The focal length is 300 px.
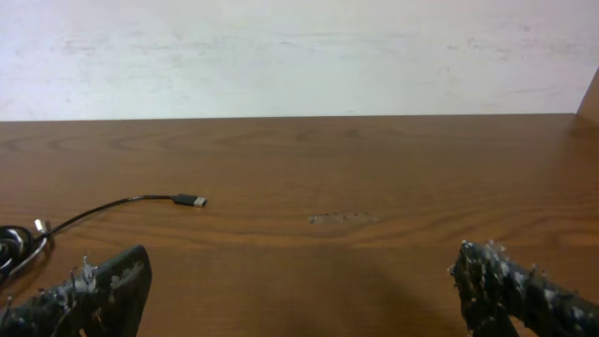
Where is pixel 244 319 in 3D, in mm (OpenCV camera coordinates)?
(-44, 129, 255)

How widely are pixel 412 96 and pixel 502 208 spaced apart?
0.297 meters

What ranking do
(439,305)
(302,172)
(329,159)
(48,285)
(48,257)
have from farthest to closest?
(329,159) > (302,172) > (48,257) > (48,285) > (439,305)

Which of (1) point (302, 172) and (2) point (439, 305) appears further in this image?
(1) point (302, 172)

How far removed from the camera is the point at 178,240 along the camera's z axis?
1.098 feet

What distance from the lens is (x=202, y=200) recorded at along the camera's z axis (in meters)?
0.386

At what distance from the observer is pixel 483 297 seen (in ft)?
0.269

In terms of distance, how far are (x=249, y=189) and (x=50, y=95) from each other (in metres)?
0.499

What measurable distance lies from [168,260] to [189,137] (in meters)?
0.290

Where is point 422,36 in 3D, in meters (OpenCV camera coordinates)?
(0.224, -0.231, 0.537)

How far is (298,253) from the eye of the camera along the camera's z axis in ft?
1.033

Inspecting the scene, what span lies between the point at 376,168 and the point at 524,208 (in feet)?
0.607

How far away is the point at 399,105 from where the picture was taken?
605 mm

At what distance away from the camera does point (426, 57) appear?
555mm

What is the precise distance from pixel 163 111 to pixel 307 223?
427 mm

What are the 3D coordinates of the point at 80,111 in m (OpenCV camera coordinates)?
(-0.445, -0.113, 0.618)

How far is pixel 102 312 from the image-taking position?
7.3cm

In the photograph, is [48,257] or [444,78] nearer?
[48,257]

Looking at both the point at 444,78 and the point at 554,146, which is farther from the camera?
the point at 444,78

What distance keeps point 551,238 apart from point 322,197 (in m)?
0.254

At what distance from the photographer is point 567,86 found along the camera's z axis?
22.79 inches

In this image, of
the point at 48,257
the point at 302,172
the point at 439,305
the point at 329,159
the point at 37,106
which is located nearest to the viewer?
the point at 439,305

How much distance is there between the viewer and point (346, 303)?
265mm
